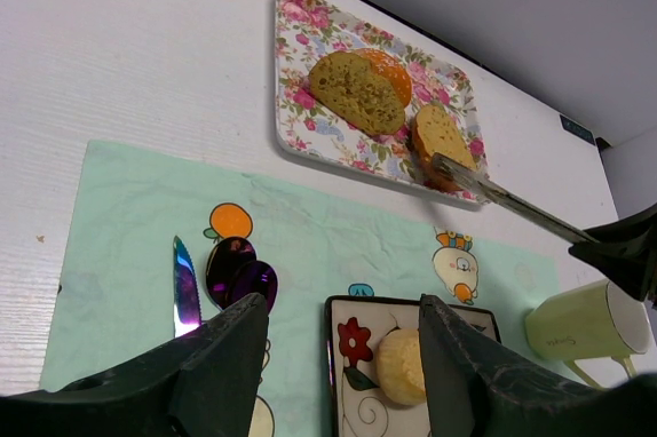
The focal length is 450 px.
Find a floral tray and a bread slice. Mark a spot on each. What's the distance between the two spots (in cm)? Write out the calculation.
Floral tray: pixel (314, 29), depth ≈ 50.0 cm
Bread slice: pixel (345, 84), depth ≈ 44.8 cm
Offset in the image plane ≈ 8.9 cm
Depth offset = 50.0 - 44.8 = 5.2 cm
Straight-line distance = sqrt(offset in the image plane^2 + depth offset^2) = sqrt(8.9^2 + 5.2^2) = 10.3 cm
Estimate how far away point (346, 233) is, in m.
0.43
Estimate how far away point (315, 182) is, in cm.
43.0
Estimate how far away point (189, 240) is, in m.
0.34
